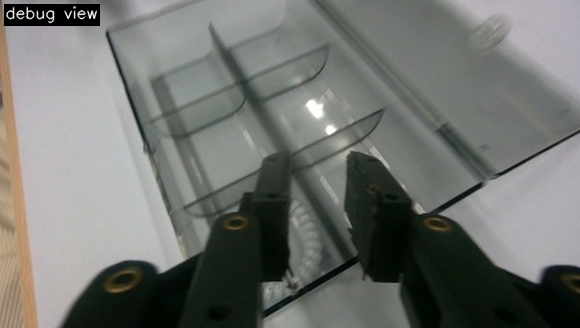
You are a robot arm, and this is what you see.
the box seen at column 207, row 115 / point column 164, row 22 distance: 4.5 inches.
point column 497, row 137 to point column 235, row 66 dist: 7.1 inches.
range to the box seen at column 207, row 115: 7.4 inches.
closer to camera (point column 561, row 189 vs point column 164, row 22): Point column 561, row 189.
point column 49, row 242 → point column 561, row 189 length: 11.4 inches.
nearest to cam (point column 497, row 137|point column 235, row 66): Point column 497, row 137.
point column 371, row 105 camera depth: 7.7 inches.
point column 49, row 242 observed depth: 6.5 inches.
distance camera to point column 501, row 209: 6.4 inches.
